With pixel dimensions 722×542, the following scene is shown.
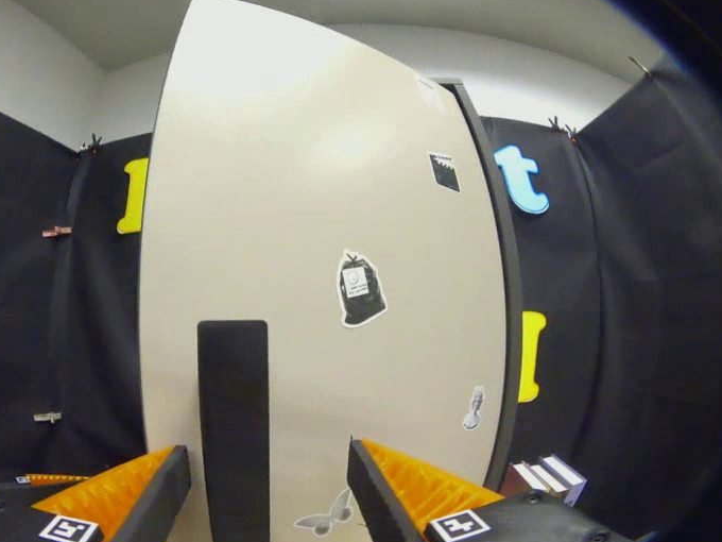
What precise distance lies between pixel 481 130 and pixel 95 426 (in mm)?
1285

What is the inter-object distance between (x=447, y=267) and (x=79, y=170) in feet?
4.45

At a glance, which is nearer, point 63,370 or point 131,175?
point 63,370

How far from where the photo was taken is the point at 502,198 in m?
0.39

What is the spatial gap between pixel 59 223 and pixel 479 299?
127.9 centimetres

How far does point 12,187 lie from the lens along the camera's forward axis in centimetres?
62.0

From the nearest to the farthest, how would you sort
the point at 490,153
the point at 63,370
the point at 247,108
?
1. the point at 247,108
2. the point at 490,153
3. the point at 63,370

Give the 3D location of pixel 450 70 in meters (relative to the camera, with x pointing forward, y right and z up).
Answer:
(1.171, 0.446, 0.929)

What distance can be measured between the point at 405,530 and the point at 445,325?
8.53 inches

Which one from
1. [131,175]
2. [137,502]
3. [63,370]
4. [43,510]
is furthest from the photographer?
[131,175]

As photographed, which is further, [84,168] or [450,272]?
[84,168]

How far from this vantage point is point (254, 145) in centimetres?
18.6

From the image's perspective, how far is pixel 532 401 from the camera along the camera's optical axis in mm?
884

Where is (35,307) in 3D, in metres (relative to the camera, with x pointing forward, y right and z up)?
(0.679, -0.972, -0.112)

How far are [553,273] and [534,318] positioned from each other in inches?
6.77

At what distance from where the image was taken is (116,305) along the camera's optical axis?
2.684 ft

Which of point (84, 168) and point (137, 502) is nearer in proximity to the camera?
point (137, 502)

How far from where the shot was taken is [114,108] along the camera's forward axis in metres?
1.02

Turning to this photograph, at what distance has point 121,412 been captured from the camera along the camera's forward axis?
0.75m

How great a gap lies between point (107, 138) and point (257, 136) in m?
1.31

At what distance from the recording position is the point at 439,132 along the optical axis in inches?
13.76

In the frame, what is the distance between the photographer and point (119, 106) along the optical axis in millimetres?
1027

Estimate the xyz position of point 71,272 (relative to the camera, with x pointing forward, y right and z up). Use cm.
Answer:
(83.0, -94.2, 1.3)
